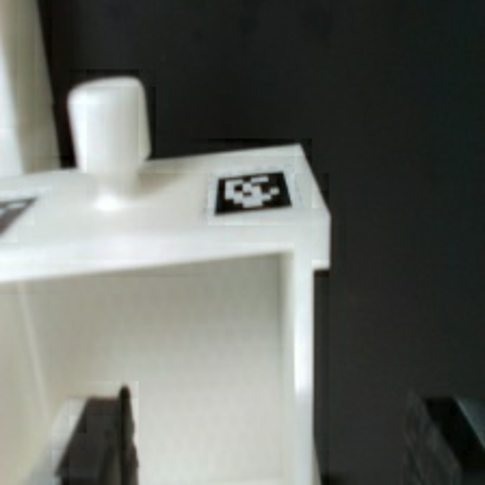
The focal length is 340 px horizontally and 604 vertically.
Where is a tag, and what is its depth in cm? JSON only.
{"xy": [254, 191], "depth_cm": 9.3}
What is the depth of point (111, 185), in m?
0.092
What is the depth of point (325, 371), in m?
0.196
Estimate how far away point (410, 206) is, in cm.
17.6
